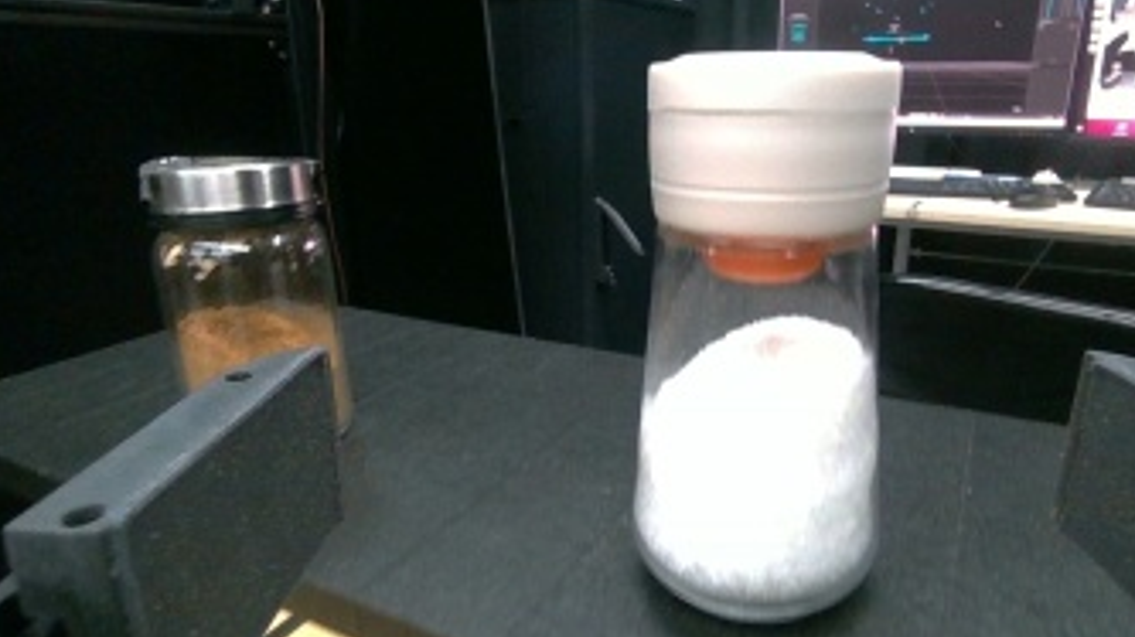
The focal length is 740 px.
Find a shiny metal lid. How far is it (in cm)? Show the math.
Location: (185, 185)
Endpoints: (228, 158), (228, 212)
Apparent size = 212 - 158 = 54 px
True size ≈ 1.9 cm
Distance from the camera = focal length * true size / apparent size = 740 * 1.9 / 54 = 26.0 cm
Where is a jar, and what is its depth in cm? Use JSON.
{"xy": [240, 243], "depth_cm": 26.2}
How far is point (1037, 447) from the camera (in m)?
0.294
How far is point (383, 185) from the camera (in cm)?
150.3
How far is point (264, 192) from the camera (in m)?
0.263
